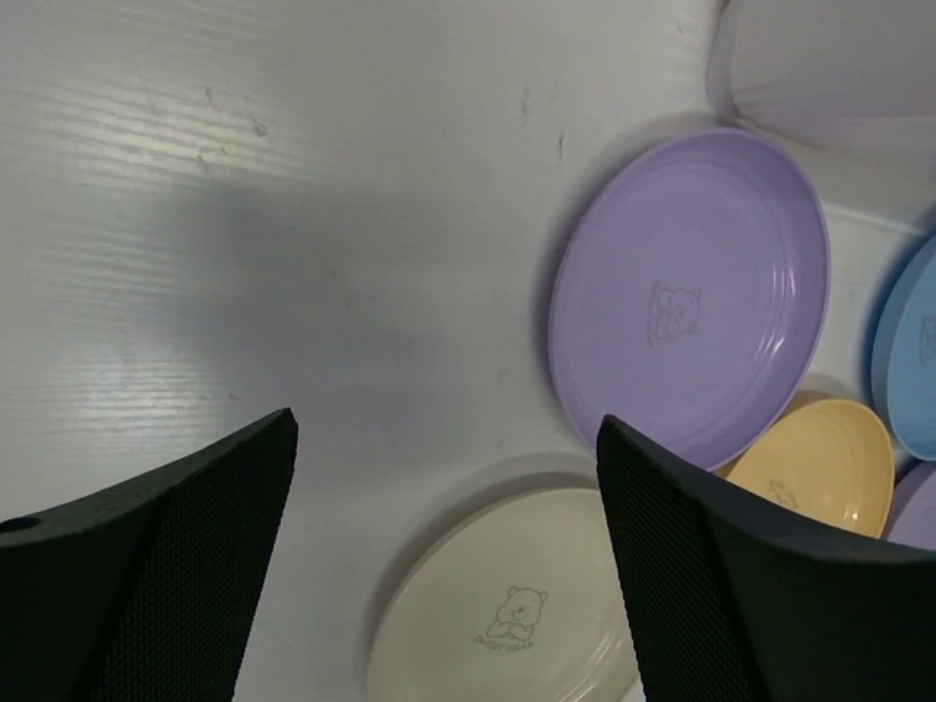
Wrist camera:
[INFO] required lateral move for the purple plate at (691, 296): Right
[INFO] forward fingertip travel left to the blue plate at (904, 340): 19.9 cm
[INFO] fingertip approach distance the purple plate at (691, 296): 15.8 cm
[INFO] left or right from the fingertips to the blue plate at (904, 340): Right
